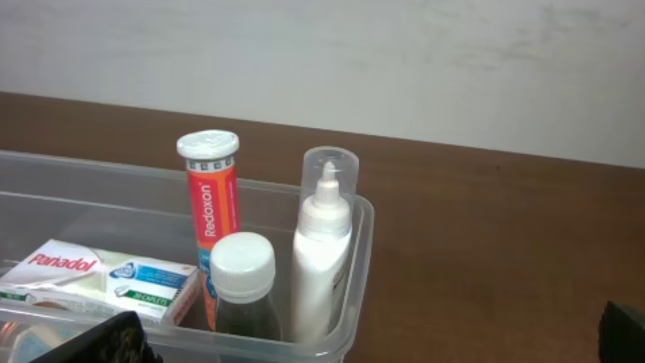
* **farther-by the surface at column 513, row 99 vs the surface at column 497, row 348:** 25.6 centimetres
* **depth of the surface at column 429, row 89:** 58.1 centimetres
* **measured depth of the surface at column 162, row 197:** 31.7 centimetres
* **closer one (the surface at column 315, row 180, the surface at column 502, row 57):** The surface at column 315, row 180
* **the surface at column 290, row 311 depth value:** 26.0 centimetres
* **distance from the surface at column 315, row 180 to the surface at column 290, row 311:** 8.3 centimetres
